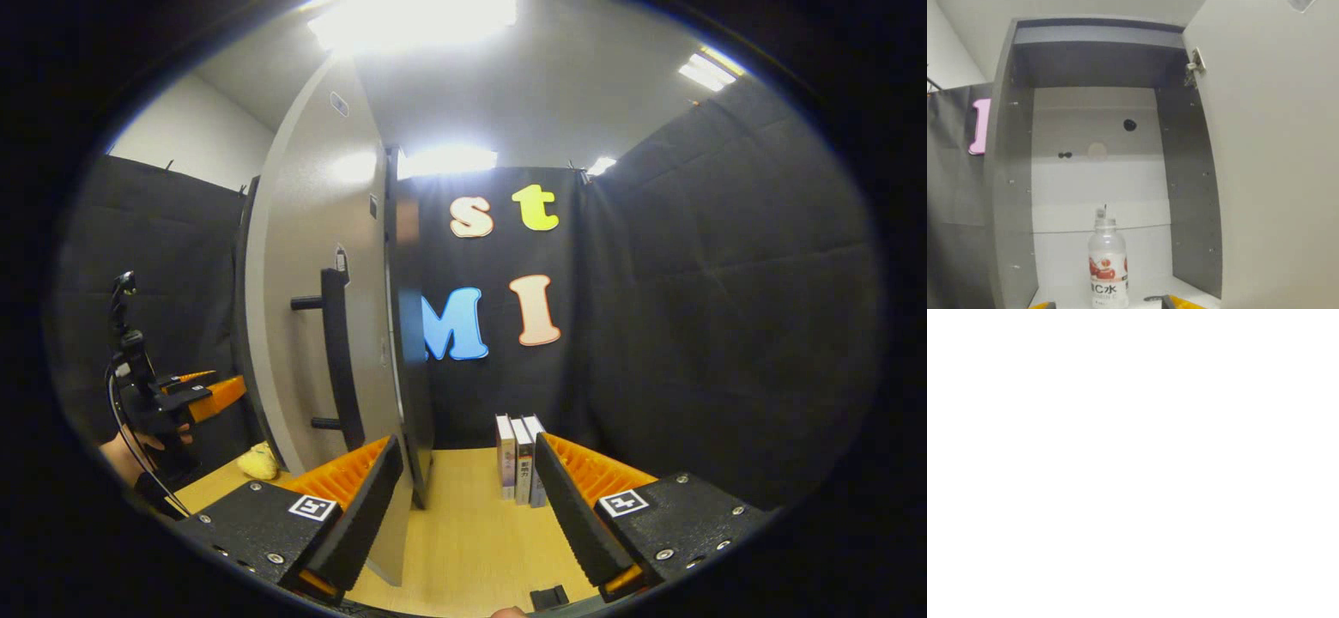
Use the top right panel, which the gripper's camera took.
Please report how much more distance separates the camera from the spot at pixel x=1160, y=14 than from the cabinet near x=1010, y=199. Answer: 179 cm
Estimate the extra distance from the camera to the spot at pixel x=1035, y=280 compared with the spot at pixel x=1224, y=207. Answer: 11 cm
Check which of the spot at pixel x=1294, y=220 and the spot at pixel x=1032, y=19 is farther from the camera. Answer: the spot at pixel x=1032, y=19
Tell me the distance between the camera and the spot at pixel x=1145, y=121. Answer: 72 cm
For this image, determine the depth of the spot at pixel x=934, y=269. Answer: 64 cm
